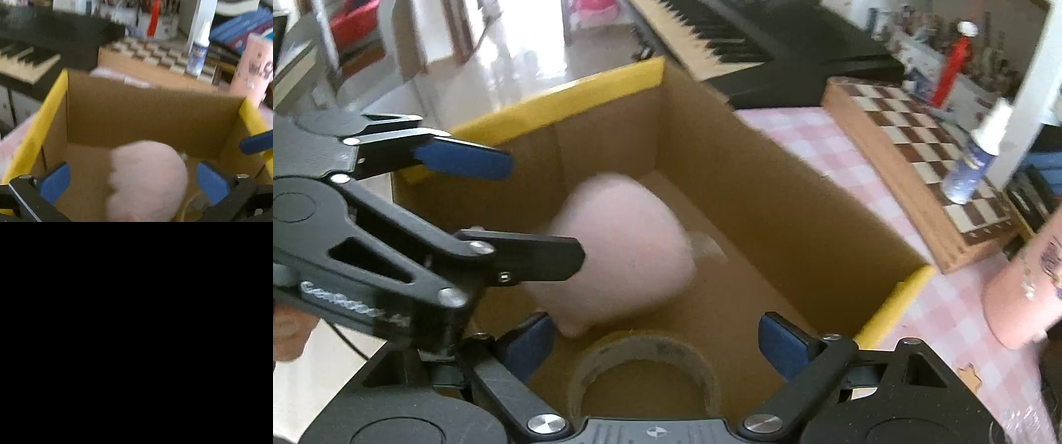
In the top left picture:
camera-to-spot at pixel column 86, row 95 minus camera-to-soft pink plush toy seen at column 148, row 183?
Roughly 0.067 metres
Depth of the spot at pixel column 232, row 69 from the viewer?
Roughly 0.563 metres
Find out if the spot at pixel column 111, row 130 is farther than 0.5 metres from the camera
Reply YES or NO.
NO
Given the spot at pixel column 57, row 153 and the spot at pixel column 205, row 35, return the one closer to the camera.
The spot at pixel column 57, row 153
